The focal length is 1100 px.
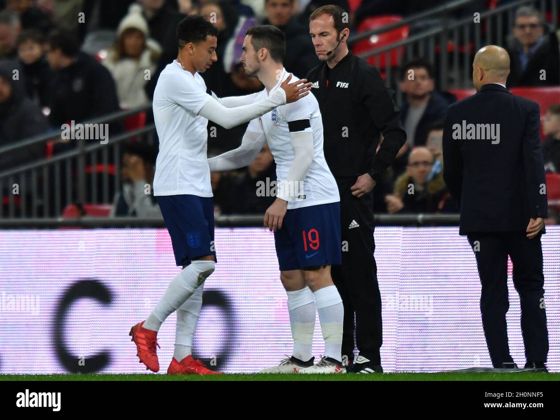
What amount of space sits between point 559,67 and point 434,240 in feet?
13.8

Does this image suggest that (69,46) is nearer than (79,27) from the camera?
Yes

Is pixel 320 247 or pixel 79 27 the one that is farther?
pixel 79 27

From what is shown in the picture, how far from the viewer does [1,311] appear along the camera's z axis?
8710 mm

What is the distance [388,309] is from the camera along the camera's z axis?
8.29 metres

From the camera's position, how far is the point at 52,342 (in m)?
8.57

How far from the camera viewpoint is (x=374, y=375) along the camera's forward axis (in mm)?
6723

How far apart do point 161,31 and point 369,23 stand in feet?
8.38

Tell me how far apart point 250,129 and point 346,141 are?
2.14ft

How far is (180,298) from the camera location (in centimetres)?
702

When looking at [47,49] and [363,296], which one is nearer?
[363,296]

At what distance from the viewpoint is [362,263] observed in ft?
24.0

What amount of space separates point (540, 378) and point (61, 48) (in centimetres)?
732

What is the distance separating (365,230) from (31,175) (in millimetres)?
4950

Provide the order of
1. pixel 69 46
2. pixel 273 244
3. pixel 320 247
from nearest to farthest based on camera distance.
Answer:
1. pixel 320 247
2. pixel 273 244
3. pixel 69 46

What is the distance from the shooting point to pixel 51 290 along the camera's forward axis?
867 centimetres

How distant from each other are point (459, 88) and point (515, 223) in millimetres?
5342

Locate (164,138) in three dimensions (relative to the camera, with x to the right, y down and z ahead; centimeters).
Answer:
(-74, -46, 710)

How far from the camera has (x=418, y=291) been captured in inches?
327

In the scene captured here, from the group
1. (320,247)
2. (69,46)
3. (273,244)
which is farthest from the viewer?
(69,46)

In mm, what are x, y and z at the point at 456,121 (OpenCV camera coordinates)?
(1152, -580, 7199)

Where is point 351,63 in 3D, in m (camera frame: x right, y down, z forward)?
(0.48, -0.99, 7.47)
